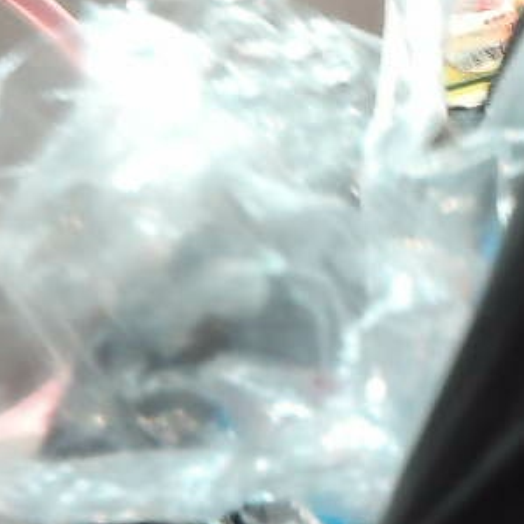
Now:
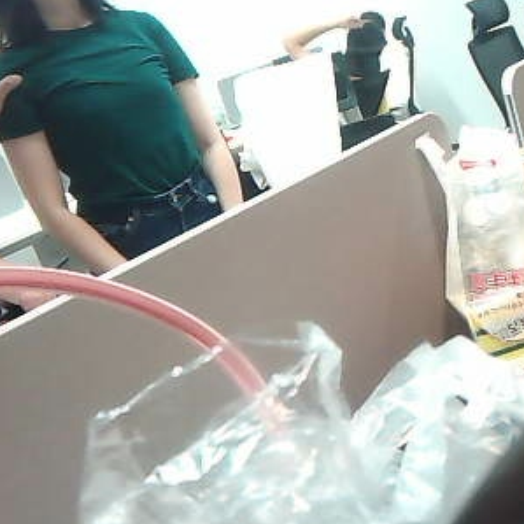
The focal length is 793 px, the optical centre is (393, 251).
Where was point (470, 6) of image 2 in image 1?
out of view
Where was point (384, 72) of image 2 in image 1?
out of view
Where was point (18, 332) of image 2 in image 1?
out of view
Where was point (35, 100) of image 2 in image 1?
out of view
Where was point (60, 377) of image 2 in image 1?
out of view
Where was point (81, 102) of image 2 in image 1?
out of view
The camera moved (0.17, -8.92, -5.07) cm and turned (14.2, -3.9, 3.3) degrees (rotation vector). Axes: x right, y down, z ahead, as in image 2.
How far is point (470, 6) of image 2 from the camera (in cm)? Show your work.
Match in image 1: out of view, so can't triangulate
Depth by eye ≈ 327.7 cm
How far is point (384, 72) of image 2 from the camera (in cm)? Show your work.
Match in image 1: out of view, so can't triangulate
Depth by eye ≈ 392.4 cm
